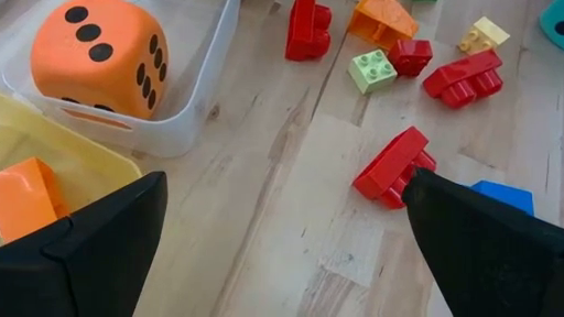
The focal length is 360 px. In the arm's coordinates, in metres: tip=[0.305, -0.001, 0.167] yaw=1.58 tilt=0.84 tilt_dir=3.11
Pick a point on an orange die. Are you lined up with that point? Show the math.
Orange die: at (101, 46)
Going straight down, the gripper lands at: (256, 259)
Offset right in the image ≈ -0.115 m
Offset up in the image ≈ 0.132 m
Image right, in the arm's axes = (cos(yaw), sin(yaw)) = (cos(1.58), sin(1.58)) = (-0.009, 1.000)
Image up, in the arm's axes = (-sin(yaw), cos(yaw)) = (-1.000, -0.009)
Move = offset right · image right + offset up · image up = -0.115 · (-0.009, 1.000) + 0.132 · (-1.000, -0.009) = (-0.131, -0.116) m
New position = tip + move = (0.305, -0.001) + (-0.131, -0.116) = (0.174, -0.117) m
Length of the move = √((-0.131)² + (-0.116)²) = 0.175 m
Lined up (within 0.02 m)? 0.175 ≥ 0.02, so no
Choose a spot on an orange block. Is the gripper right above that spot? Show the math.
Orange block: at (13, 195)
Going straight down, the gripper lands at: (256, 259)
Offset right in the image ≈ -0.178 m
Offset up in the image ≈ 0.039 m
Image right, in the arm's axes = (cos(yaw), sin(yaw)) = (cos(1.58), sin(1.58)) = (-0.009, 1.000)
Image up, in the arm's axes = (-sin(yaw), cos(yaw)) = (-1.000, -0.009)
Move = offset right · image right + offset up · image up = -0.178 · (-0.009, 1.000) + 0.039 · (-1.000, -0.009) = (-0.037, -0.178) m
New position = tip + move = (0.305, -0.001) + (-0.037, -0.178) = (0.268, -0.179) m
Length of the move = √((-0.037)² + (-0.178)²) = 0.182 m
Lined up (within 0.02 m)? 0.182 ≥ 0.02, so no
